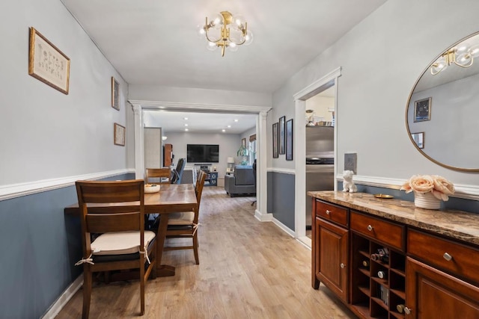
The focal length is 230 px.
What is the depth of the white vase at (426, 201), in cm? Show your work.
Opposite edges: (414, 200), (441, 201)
Actual size ≈ 15.5 cm
Apparent size = √((441 - 414)² + (201 - 200)²) = 27 px
Distance = focal length × actual size / apparent size = 230 × 15.5 / 27 = 132.0 cm
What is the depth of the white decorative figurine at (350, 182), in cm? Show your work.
Opposite edges: (349, 170), (349, 192)
Actual size ≈ 19.2 cm
Apparent size = 192 - 170 = 22 px
Distance = focal length × actual size / apparent size = 230 × 19.2 / 22 = 200.7 cm
